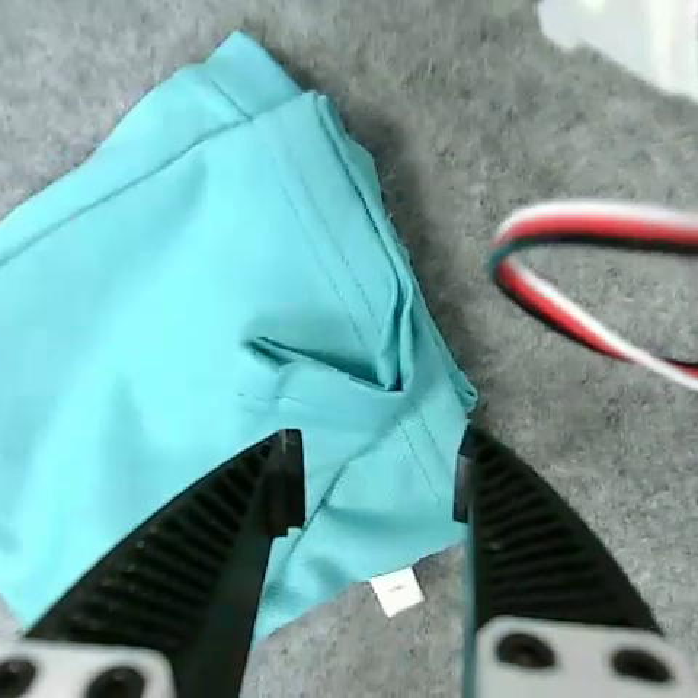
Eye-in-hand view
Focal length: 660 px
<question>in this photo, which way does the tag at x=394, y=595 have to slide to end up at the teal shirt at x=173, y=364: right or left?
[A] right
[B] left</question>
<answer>B</answer>
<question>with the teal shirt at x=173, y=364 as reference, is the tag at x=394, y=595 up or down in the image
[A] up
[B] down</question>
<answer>B</answer>
